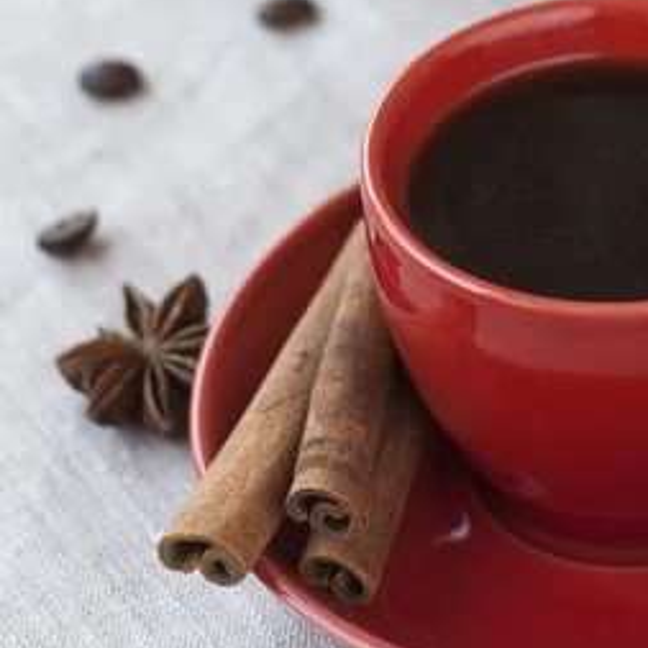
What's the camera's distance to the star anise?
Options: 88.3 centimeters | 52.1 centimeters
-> 52.1 centimeters
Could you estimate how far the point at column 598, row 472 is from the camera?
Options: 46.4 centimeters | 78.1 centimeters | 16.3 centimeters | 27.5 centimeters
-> 46.4 centimeters
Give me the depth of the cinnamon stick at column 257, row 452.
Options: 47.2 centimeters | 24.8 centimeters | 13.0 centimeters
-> 47.2 centimeters
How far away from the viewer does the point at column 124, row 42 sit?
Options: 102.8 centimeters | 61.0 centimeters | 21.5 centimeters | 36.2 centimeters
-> 61.0 centimeters
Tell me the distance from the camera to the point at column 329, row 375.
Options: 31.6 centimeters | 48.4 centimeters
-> 48.4 centimeters
